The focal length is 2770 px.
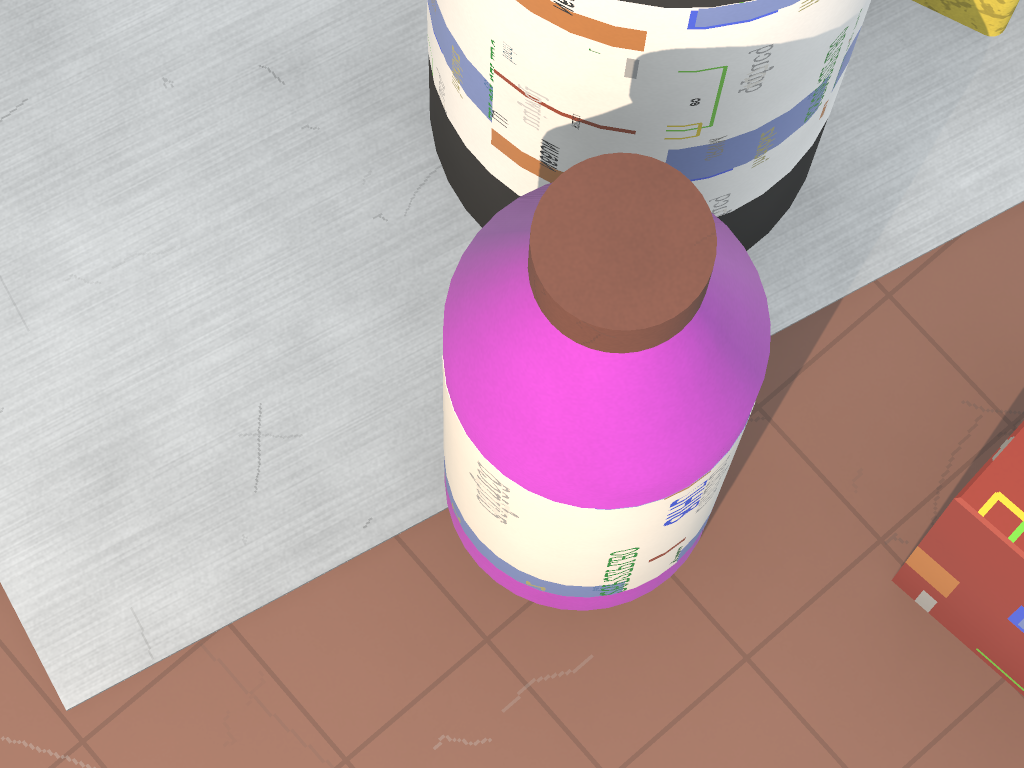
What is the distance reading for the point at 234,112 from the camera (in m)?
0.62

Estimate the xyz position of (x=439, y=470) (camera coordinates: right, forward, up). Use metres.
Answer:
(-0.016, 0.598, -0.019)

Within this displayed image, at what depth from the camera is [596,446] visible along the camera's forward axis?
474 millimetres

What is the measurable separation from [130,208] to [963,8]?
0.19 metres

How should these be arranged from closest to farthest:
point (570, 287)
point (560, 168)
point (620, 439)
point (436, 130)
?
1. point (570, 287)
2. point (620, 439)
3. point (560, 168)
4. point (436, 130)

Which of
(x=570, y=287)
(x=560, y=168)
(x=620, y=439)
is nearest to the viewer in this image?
(x=570, y=287)

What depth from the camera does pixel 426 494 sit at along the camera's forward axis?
0.60 meters

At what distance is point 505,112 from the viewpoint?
0.54 metres

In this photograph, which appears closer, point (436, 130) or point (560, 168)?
point (560, 168)

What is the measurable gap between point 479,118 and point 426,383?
0.07 metres

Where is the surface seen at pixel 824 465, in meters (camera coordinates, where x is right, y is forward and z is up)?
(0.068, 0.601, -0.018)

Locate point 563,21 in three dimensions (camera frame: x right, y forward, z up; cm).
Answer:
(0.9, 47.7, 6.2)

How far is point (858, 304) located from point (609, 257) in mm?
180

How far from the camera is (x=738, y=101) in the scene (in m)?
0.51

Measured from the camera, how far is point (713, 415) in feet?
1.57

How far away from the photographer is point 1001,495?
0.52m

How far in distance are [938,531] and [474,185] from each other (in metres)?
0.13

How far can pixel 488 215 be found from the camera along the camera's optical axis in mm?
601

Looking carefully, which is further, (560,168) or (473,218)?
(473,218)

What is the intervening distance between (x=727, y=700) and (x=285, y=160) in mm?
154

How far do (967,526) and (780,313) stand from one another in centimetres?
9.7

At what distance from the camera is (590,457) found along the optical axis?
47.7cm

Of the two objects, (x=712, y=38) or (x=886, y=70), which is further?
(x=886, y=70)
